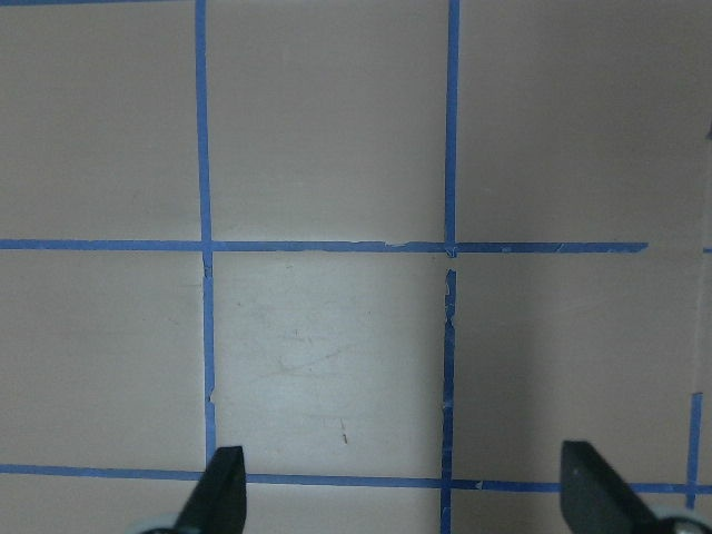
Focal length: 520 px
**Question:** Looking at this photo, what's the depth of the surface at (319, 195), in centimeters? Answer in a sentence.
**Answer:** The surface at (319, 195) is at a depth of 50.1cm.

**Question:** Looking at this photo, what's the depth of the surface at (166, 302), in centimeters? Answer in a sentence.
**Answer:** The surface at (166, 302) is at a depth of 51.9cm.

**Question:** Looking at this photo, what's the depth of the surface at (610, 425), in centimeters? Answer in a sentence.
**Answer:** The surface at (610, 425) is at a depth of 50.6cm.

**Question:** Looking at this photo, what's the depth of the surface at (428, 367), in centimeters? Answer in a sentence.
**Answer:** The surface at (428, 367) is at a depth of 51.1cm.

